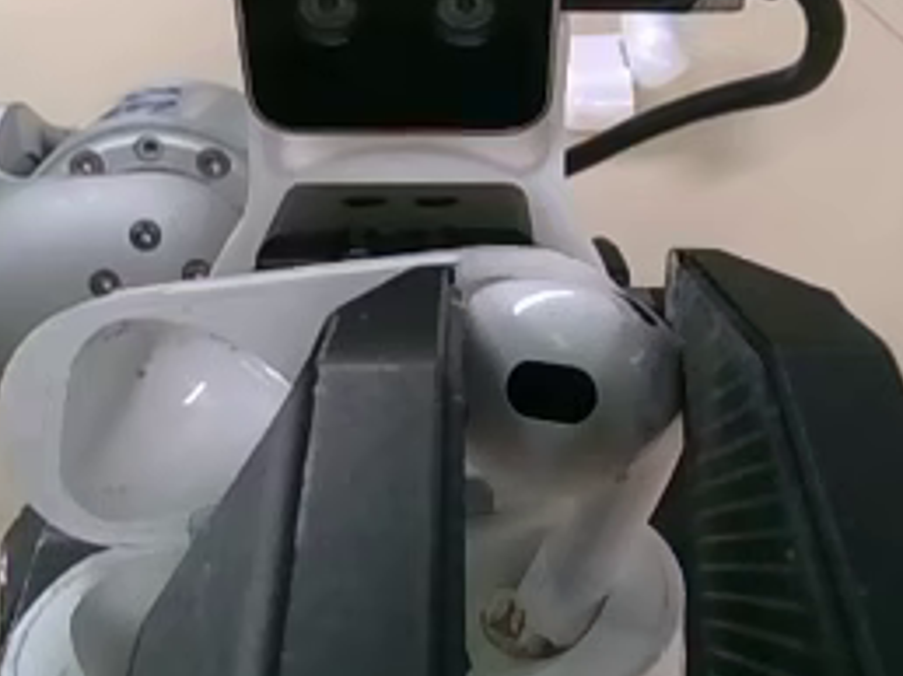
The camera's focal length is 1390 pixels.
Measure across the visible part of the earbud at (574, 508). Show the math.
True span ≈ 3.0 cm
Endpoints: (574, 264), (574, 642)
Span in pixels = 642 − 264 = 378 px
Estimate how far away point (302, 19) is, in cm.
17.2
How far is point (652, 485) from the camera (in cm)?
10.3
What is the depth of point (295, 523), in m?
0.07
